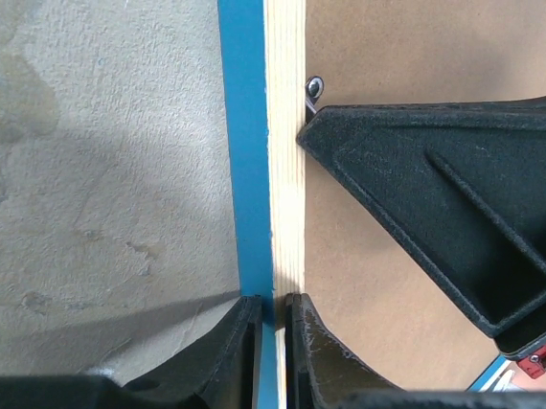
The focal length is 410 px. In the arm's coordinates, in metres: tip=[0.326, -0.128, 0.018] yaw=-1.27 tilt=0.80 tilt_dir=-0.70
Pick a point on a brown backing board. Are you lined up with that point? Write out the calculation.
Brown backing board: at (401, 52)
Going straight down, the gripper lands at: (274, 303)
Gap right in the image ≈ 0.068 m
Gap up in the image ≈ 0.082 m
Image right, in the arm's axes = (cos(yaw), sin(yaw)) = (cos(-1.27), sin(-1.27)) = (0.296, -0.955)
Image up, in the arm's axes = (-sin(yaw), cos(yaw)) = (0.955, 0.296)
Move = gap right × image right + gap up × image up = 0.068 × (0.296, -0.955) + 0.082 × (0.955, 0.296) = (0.098, -0.041) m
New position = tip + move = (0.326, -0.128) + (0.098, -0.041) = (0.424, -0.169) m
Length of the move = √(0.098² + (-0.041)²) = 0.106 m
Lined up (within 0.02 m)? 0.106 ≥ 0.02, so no
